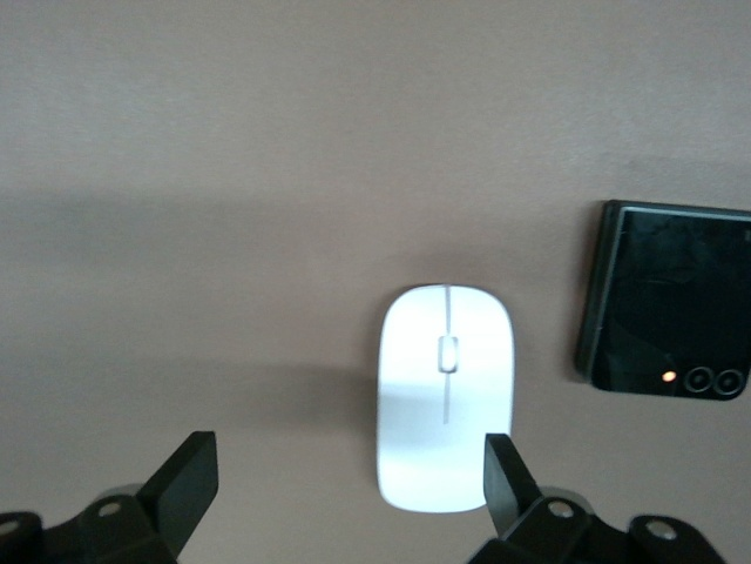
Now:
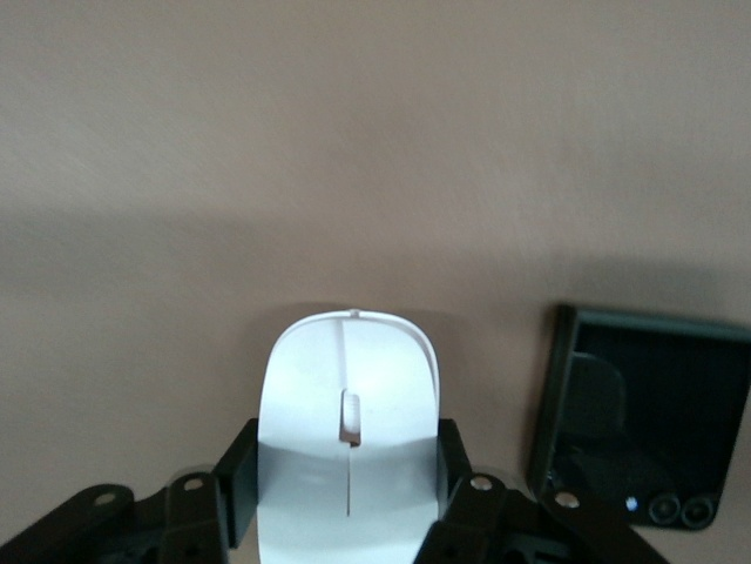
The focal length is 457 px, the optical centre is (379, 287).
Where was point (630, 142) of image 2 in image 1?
[673, 47]
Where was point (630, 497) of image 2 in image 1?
[668, 371]
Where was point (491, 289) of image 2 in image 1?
[543, 191]
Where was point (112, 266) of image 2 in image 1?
[214, 183]
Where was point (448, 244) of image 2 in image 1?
[505, 152]
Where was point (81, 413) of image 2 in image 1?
[194, 312]
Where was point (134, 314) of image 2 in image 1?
[234, 225]
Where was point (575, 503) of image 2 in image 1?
on the gripper
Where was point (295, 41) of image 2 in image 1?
out of view
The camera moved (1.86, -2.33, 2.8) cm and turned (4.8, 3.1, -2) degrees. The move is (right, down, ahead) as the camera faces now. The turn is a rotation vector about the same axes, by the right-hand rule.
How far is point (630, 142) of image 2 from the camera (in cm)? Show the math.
In image 1: (673, 47)
Lens distortion: small
Without the rotation = (673, 47) rotated by (-4.8, -3.1, 2) degrees = (636, 110)
Shift in y = 110 - 142 = -32 px
Pixels from centre = 110 - 287 = -177 px
Depth = (focal length * move down - pixels from centre * move ahead) / shift = (457 * (-2.33) - (-177) * 2.8) / (-32) = (-1064.81 - (-495.6)) / (-32) = -569.21 / (-32) = 17.8 cm
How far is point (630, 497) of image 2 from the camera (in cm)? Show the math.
In image 1: (668, 371)
Lens distortion: small
Without the rotation = (668, 371) rotated by (-4.8, -3.1, 2) degrees = (636, 418)
Shift in y = 418 - 497 = -79 px
Pixels from centre = 418 - 287 = 131 px
Depth = (focal length * move down - pixels from centre * move ahead) / shift = (457 * (-2.33) - 131 * 2.8) / (-79) = (-1064.81 - 366.8) / (-79) = -1431.61 / (-79) = 18.1 cm
